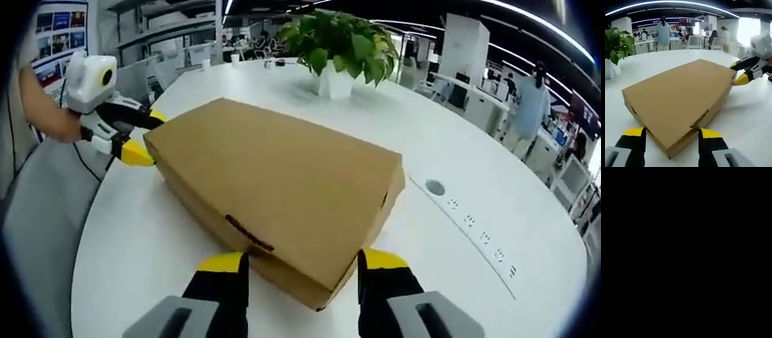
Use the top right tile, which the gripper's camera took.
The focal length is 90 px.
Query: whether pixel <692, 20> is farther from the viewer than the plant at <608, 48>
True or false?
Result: True
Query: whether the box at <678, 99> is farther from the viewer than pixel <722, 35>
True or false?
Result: False
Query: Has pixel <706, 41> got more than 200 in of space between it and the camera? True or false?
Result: False
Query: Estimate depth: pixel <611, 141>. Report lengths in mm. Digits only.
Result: 121
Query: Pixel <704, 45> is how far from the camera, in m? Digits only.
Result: 3.371
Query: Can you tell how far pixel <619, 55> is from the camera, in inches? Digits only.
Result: 13.3
